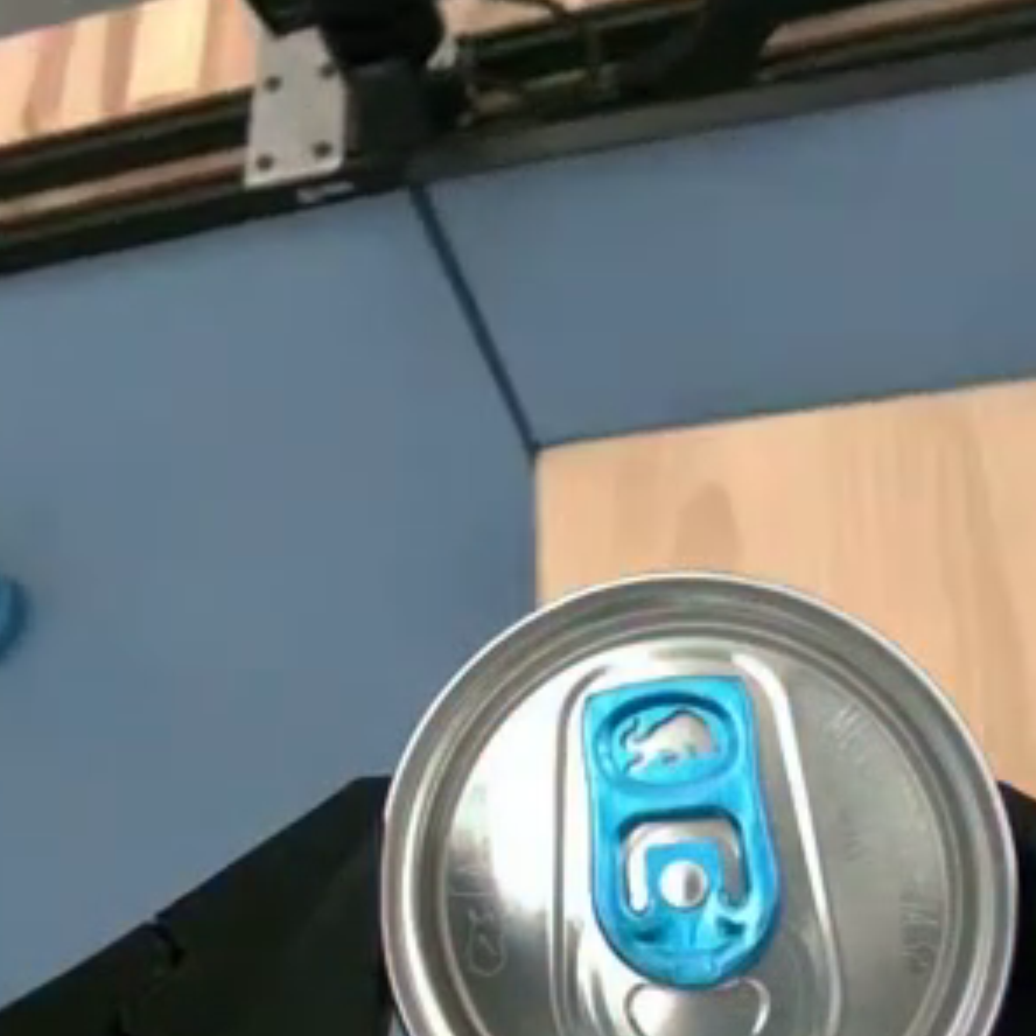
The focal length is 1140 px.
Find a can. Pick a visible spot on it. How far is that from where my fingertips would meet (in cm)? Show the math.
Where the fingertips would meet: pixel (678, 832), depth ≈ 11.0 cm
Can: pixel (698, 848), depth ≈ 9.1 cm
Ahead = object depth - fingertip depth = 9.1 - 11.0 = -1.9 cm
Right of the fingertips ≈ 0.0 cm
Down from the fingertips ≈ -0.2 cm
Total distance = sqrt(ahead^2 + right^2 + down^2) = sqrt((-1.9)^2 + 0.0^2 + (-0.2)^2) = 1.9 cm
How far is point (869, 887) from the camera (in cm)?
8.9
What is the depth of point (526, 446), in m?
0.487
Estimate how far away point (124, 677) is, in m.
0.479
